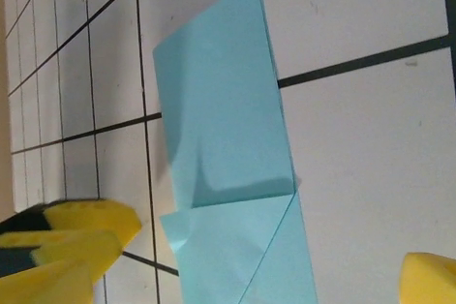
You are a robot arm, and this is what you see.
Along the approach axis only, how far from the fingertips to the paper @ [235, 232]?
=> 0.083 metres
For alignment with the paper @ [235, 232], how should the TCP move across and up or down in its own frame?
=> 0.001 metres to the left, then 0.057 metres down
